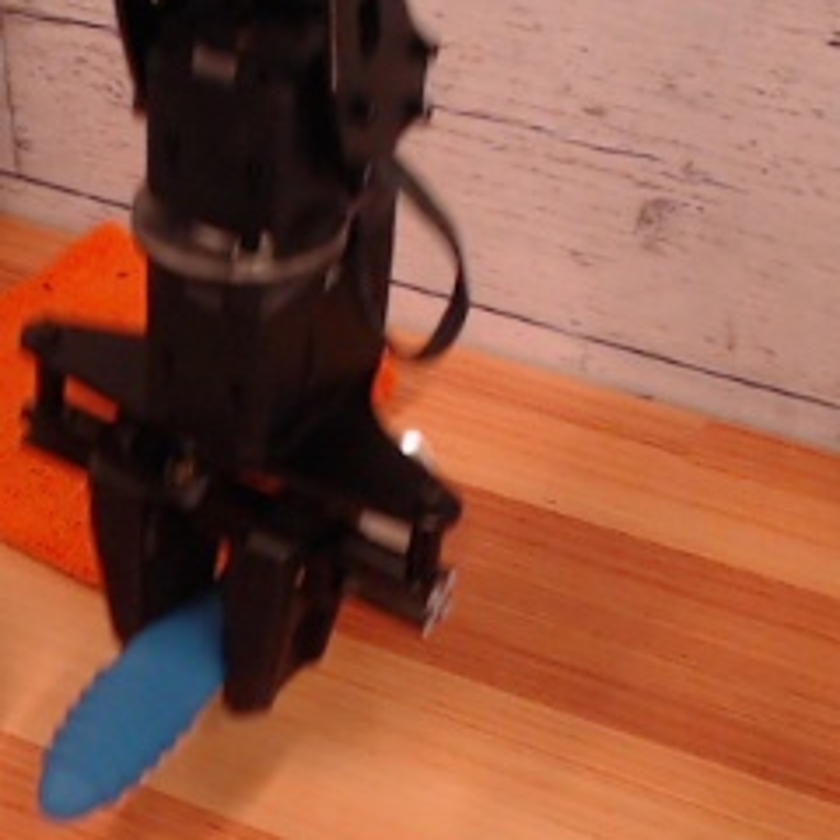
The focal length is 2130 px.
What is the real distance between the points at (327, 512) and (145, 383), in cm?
4.6
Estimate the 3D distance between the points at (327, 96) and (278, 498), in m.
0.094
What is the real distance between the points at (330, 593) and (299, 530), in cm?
3.5
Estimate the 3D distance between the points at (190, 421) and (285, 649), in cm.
5.1
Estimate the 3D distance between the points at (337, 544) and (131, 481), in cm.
4.5
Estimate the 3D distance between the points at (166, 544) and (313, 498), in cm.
4.5
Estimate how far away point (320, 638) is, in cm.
45.6
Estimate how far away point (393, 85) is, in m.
0.377
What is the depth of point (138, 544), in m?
0.437
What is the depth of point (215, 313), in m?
0.392
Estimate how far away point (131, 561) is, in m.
0.441
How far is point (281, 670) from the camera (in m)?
0.436
